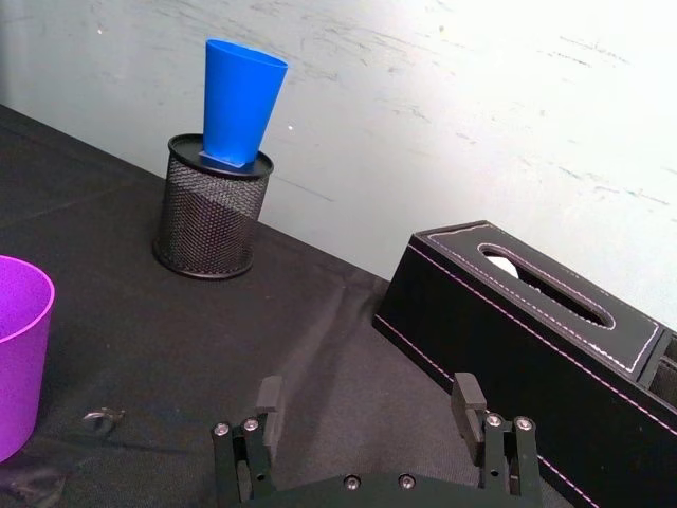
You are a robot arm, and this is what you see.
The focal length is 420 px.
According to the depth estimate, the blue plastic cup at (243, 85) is 11.9 in from the camera.
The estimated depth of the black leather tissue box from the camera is 9.7 in.
